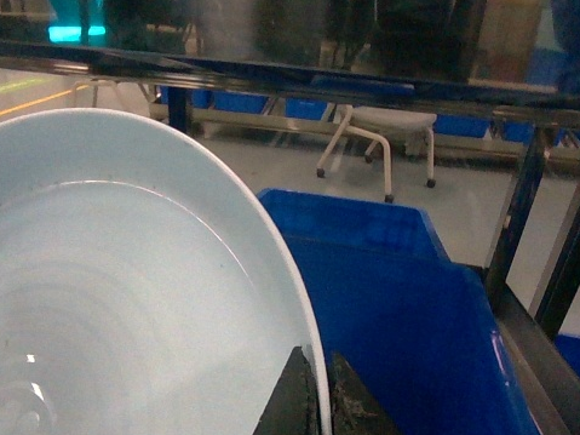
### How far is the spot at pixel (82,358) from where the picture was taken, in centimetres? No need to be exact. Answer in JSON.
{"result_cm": 12}

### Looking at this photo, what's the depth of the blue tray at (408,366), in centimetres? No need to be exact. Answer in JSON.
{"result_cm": 59}

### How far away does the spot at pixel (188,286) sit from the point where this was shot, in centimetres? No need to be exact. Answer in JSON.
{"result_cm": 12}

